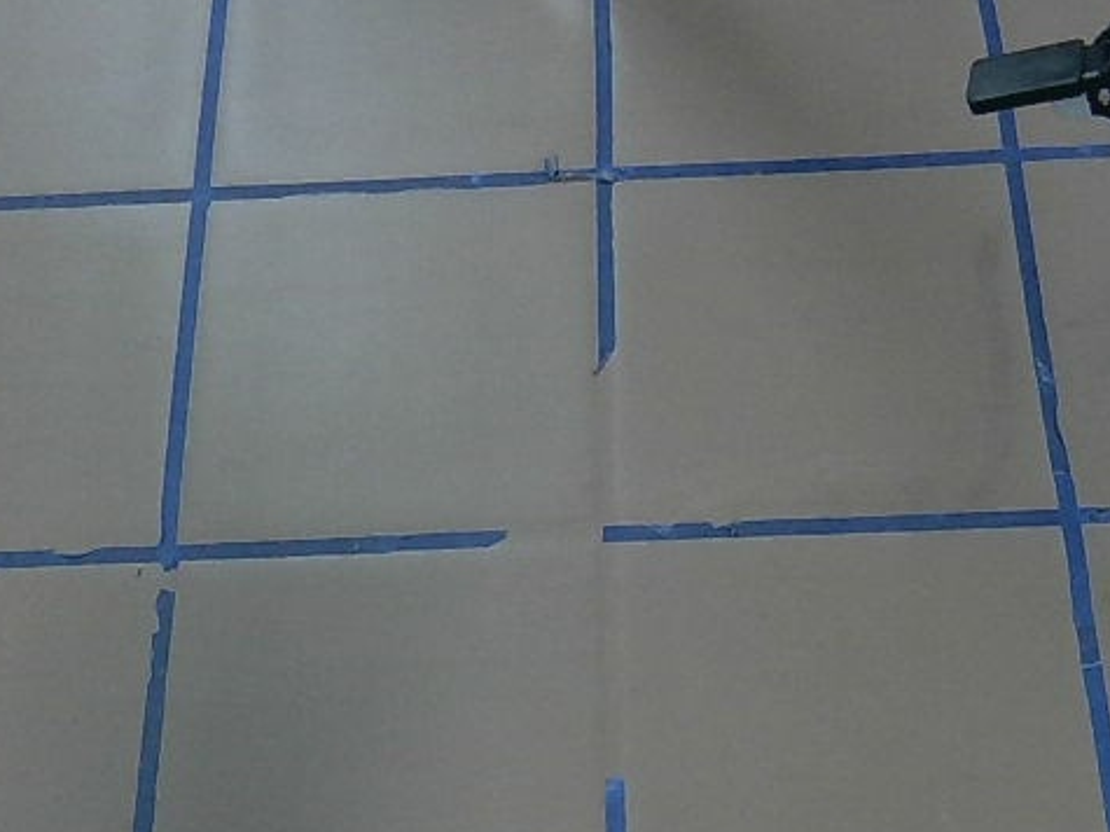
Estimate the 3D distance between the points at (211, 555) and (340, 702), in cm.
11.7
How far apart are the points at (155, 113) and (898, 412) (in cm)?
50.0
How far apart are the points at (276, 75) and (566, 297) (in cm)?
25.5
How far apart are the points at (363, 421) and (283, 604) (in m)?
0.12
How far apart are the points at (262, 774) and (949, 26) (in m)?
0.61
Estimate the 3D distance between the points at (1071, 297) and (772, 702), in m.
0.30
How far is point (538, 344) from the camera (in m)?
0.94
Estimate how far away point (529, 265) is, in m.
0.96
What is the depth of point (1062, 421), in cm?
89.9
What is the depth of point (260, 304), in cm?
95.4
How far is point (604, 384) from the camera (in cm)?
92.0
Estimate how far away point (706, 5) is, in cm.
103.5
